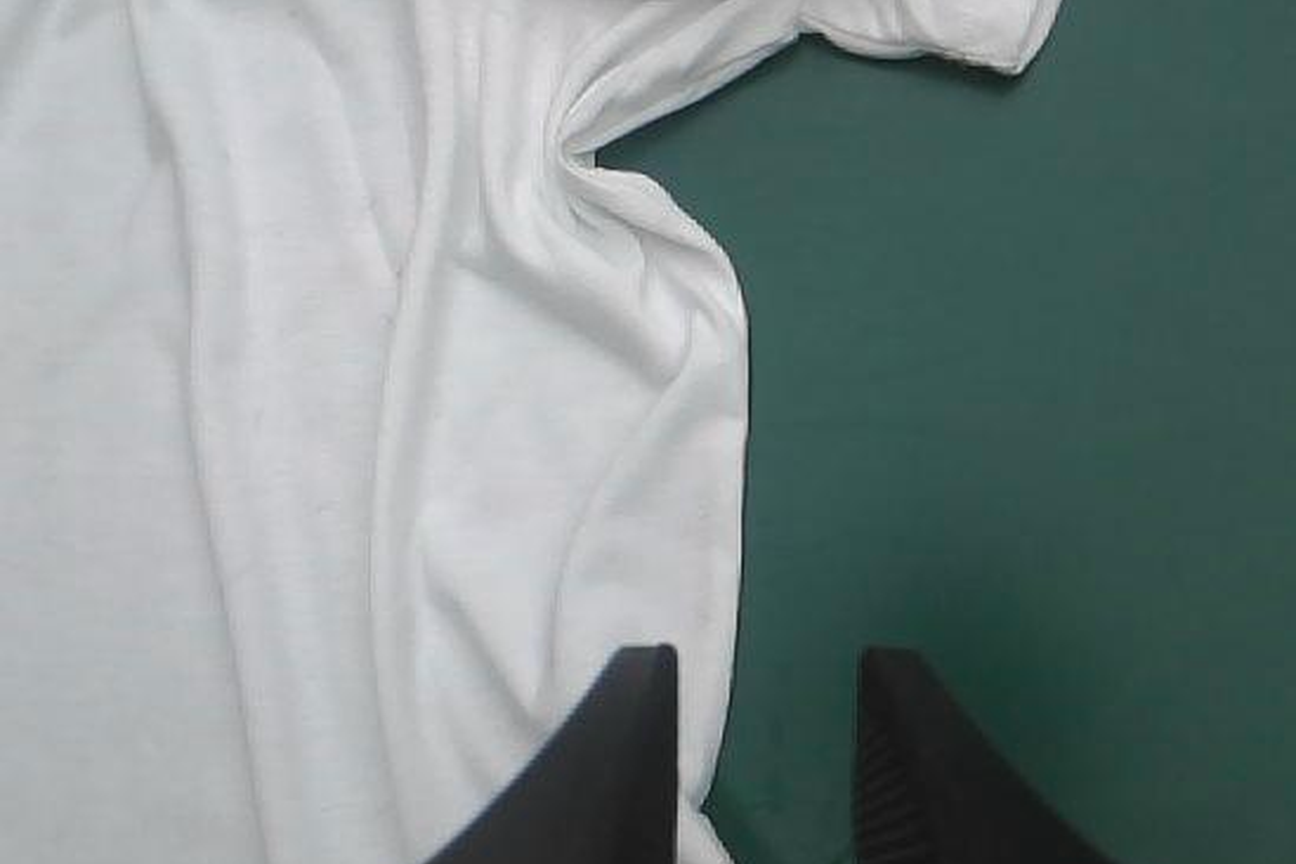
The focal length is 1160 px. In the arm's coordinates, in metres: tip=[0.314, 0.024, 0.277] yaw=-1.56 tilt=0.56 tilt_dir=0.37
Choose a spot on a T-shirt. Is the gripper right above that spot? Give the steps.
T-shirt: pixel (374, 374)
Spot straight below the gripper: (911, 664)
Offset right in the image ≈ -0.158 m
Offset up in the image ≈ 0.080 m
Image right, in the arm's axes = (cos(yaw), sin(yaw)) = (cos(-1.56), sin(-1.56)) = (0.011, -1.000)
Image up, in the arm's axes = (-sin(yaw), cos(yaw)) = (1.000, 0.011)
Move = offset right × image right + offset up × image up = -0.158 × (0.011, -1.000) + 0.080 × (1.000, 0.011) = (0.078, 0.159) m
Target = tip + move = (0.314, 0.024) + (0.078, 0.159) = (0.392, 0.183) m
Distance to move = √(0.078² + 0.159²) = 0.177 m
Lined up (within 0.02 m)? 0.177 ≥ 0.02, so no
